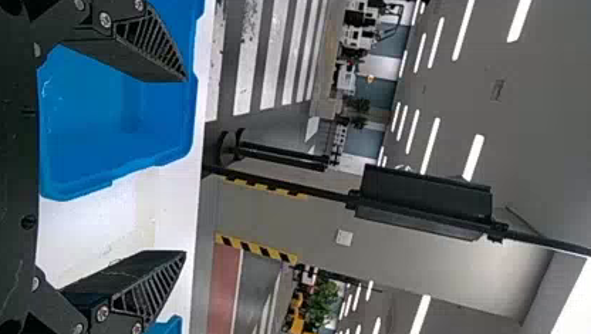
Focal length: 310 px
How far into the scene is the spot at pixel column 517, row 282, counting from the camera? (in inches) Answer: The camera is 93.4in from the spot at pixel column 517, row 282.
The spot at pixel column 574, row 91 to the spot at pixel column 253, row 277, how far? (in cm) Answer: Around 434.9cm, point to point.
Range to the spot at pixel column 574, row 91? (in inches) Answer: The camera is 97.1in from the spot at pixel column 574, row 91.
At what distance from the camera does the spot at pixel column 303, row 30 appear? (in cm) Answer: It's about 451.3cm away.
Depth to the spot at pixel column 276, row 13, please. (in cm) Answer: The spot at pixel column 276, row 13 sits about 320.8cm away.
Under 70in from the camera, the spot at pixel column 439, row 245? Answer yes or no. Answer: No.
